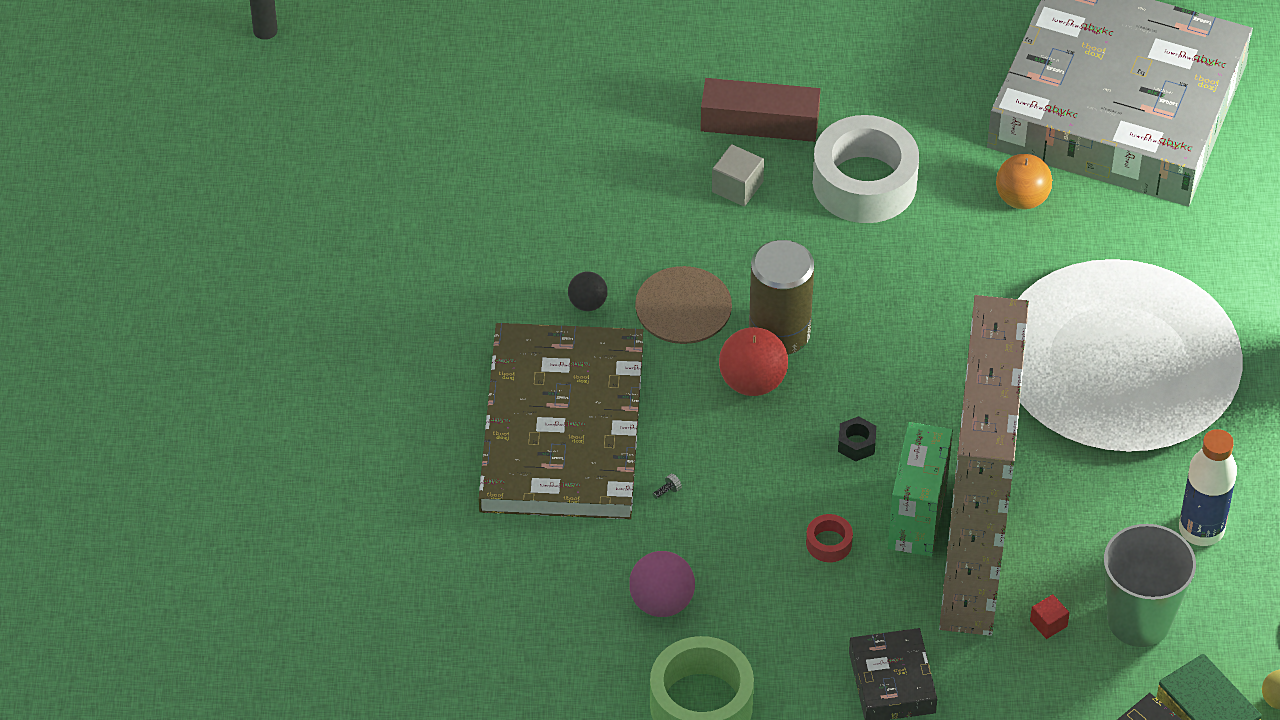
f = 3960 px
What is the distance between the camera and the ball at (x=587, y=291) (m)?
~4.22 meters
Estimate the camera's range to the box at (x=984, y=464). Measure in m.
~3.77 meters
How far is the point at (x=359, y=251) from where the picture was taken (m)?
~4.30 meters
